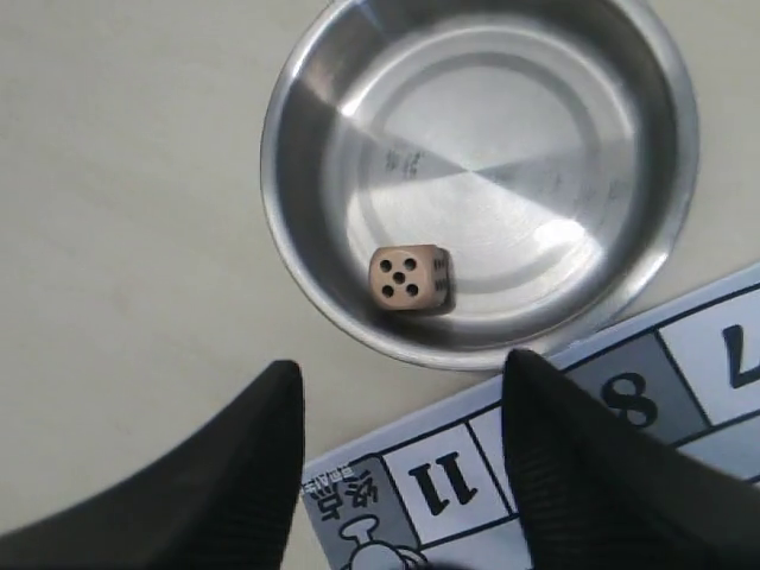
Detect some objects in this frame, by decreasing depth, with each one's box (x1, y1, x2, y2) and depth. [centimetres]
1. numbered board game mat: [302, 265, 760, 570], 27.7 cm
2. silver metal bowl: [261, 0, 698, 369], 27.2 cm
3. wooden die: [369, 245, 450, 311], 26.3 cm

